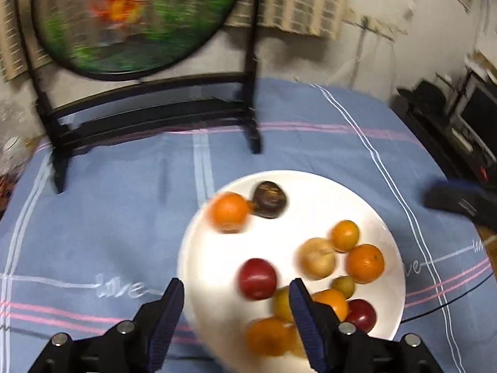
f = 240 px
The photo places the dark fruit at a depth of 27.1cm.
The photo places the orange at a depth of 24.2cm.
The photo places the white plate at a depth of 29.4cm.
The photo places the blue cloth at a depth of 28.0cm.
The width across the orange works out to 4.2cm.
A gripper closing on the dark fruit needs an opening of about 4.3cm.
